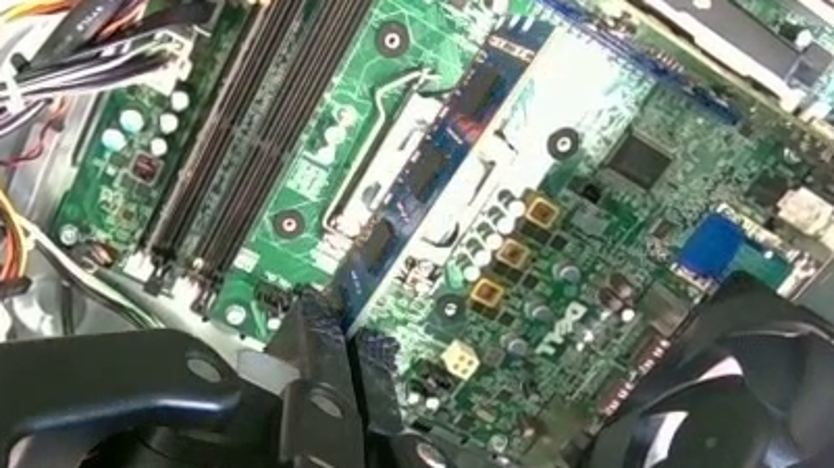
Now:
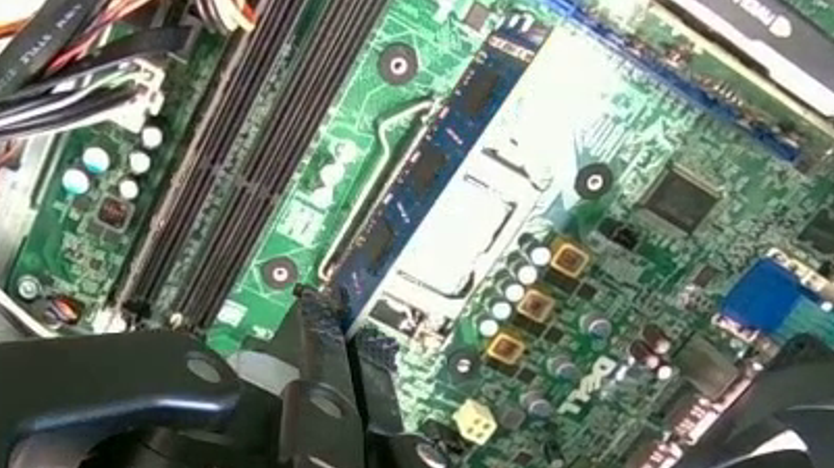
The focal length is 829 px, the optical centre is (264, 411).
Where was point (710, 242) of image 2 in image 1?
[666, 198]
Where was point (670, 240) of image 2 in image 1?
[631, 196]
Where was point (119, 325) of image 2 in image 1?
[147, 271]
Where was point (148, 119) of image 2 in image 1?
[177, 85]
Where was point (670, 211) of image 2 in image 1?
[630, 170]
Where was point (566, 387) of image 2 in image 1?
[542, 330]
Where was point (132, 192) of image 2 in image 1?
[161, 149]
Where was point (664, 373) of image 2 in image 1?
[627, 316]
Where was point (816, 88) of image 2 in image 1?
[733, 51]
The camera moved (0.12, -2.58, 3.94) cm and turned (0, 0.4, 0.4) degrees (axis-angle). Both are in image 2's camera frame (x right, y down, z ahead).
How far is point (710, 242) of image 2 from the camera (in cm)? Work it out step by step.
Same point in image 1: (666, 198)
Lens distortion: small
Corrected for the turn = (666, 198) rotated by (0, -0.4, -0.4) degrees = (657, 196)
Shift in x = 657 - 710 = -53 px
Pixels from centre = 657 - 264 = 393 px
Depth = (focal length * move right - pixels from centre * move ahead) / shift = (829 * 0.12 - 393 * 3.94) / (-53) = (99.48 - 1548.42) / (-53) = -1448.94 / (-53) = 27.3 cm
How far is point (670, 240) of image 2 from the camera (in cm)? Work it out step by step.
Same point in image 1: (631, 196)
Lens distortion: small
Corrected for the turn = (631, 196) rotated by (0, -0.4, -0.4) degrees = (623, 194)
Shift in x = 623 - 670 = -47 px
Pixels from centre = 623 - 264 = 359 px
Depth = (focal length * move right - pixels from centre * move ahead) / shift = (829 * 0.12 - 359 * 3.94) / (-47) = (99.48 - 1414.46) / (-47) = -1314.98 / (-47) = 28.0 cm
